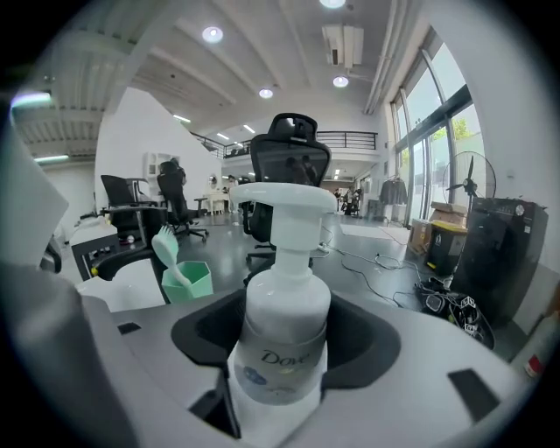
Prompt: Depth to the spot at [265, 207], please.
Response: Around 0.89 meters.

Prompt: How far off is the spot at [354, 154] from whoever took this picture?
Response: Looks like 4.88 meters.

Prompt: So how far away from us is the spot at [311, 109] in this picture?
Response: Maybe 4.69 meters.

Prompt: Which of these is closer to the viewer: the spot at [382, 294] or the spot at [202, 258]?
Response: Looks like the spot at [382, 294].

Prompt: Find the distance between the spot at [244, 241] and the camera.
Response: It's roughly 2.02 meters from the lens.

